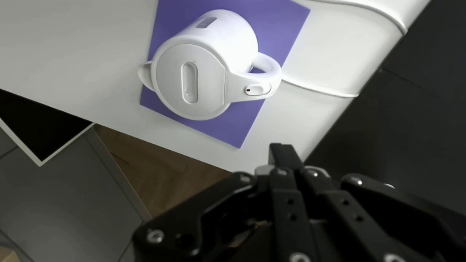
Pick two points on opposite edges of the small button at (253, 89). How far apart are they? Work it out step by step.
Physical size ~ 3.6 cm
Opposite edges: (244, 90), (270, 89)
Size in the image = sqrt((270 - 244)**2 + (90 - 89)**2) = 26 px
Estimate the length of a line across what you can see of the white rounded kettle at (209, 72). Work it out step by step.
Physical size ~ 11.5 cm
Opposite edges: (179, 31), (232, 102)
Size in the image = sqrt((232 - 179)**2 + (102 - 31)**2) = 89 px
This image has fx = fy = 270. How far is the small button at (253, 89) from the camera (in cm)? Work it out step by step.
Distance from the camera = focal length * physical size / size in the image = 270 * 3.6 / 26 = 37.4 cm
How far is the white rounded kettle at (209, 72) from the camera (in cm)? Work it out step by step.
Distance from the camera = focal length * physical size / size in the image = 270 * 11.5 / 89 = 34.9 cm
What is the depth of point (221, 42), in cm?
35.4
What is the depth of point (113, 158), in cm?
183.8
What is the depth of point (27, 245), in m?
1.246
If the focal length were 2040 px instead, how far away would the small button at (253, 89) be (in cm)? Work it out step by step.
Distance from the camera = focal length * physical size / size in the image = 2040 * 3.6 / 26 = 282.5 cm
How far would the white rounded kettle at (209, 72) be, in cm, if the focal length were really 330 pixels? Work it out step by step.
Distance from the camera = focal length * physical size / size in the image = 330 * 11.5 / 89 = 42.6 cm
